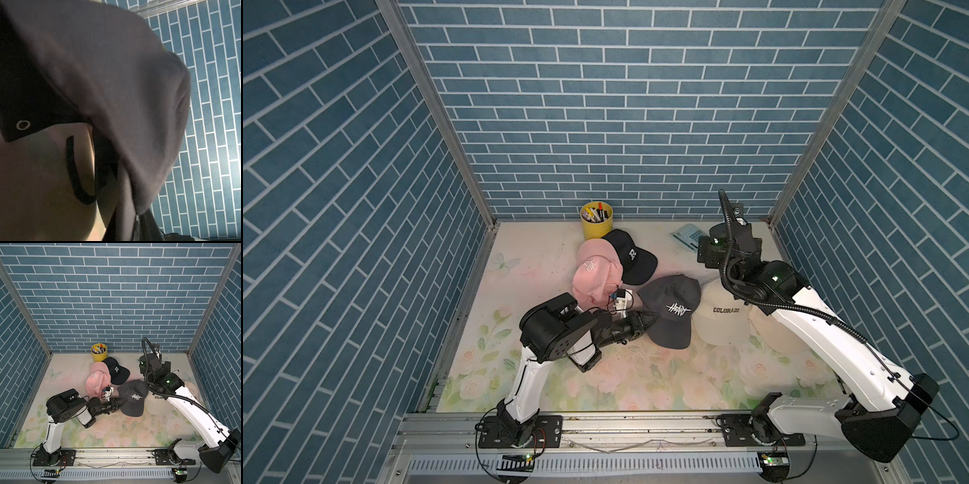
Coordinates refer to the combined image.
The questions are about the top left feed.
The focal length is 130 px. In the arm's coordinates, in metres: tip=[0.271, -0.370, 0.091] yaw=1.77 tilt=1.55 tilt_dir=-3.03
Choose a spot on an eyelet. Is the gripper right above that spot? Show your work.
Eyelet: at (24, 124)
Where the gripper would land: (41, 218)
Error right in the image ≈ -0.064 m
Error up in the image ≈ 0.021 m
Image right, in the arm's axes = (cos(yaw), sin(yaw)) = (cos(1.77), sin(1.77)) = (-0.198, 0.980)
Image up, in the arm's axes = (-sin(yaw), cos(yaw)) = (-0.980, -0.198)
Move = error right * image right + error up * image up = -0.064 * (-0.198, 0.980) + 0.021 * (-0.980, -0.198) = (-0.008, -0.067) m
Target = tip + move = (0.271, -0.370) + (-0.008, -0.067) = (0.263, -0.437) m
Length of the move = sqrt((-0.008)^2 + (-0.067)^2) = 0.067 m
Lined up (within 0.02 m)? 0.067 >= 0.02, so no
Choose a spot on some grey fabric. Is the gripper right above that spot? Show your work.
Grey fabric: at (110, 83)
Where the gripper would land: (41, 218)
Error right in the image ≈ -0.076 m (as if seen from straight overhead; perspective puts the point's pixel right of the landing spot)
Error up in the image ≈ 0.014 m
Image right, in the arm's axes = (cos(yaw), sin(yaw)) = (cos(1.77), sin(1.77)) = (-0.198, 0.980)
Image up, in the arm's axes = (-sin(yaw), cos(yaw)) = (-0.980, -0.198)
Move = error right * image right + error up * image up = -0.076 * (-0.198, 0.980) + 0.014 * (-0.980, -0.198) = (0.001, -0.077) m
Target = tip + move = (0.271, -0.370) + (0.001, -0.077) = (0.272, -0.447) m
Length of the move = sqrt(0.001^2 + (-0.077)^2) = 0.077 m
Lined up (within 0.02 m)? 0.077 >= 0.02, so no
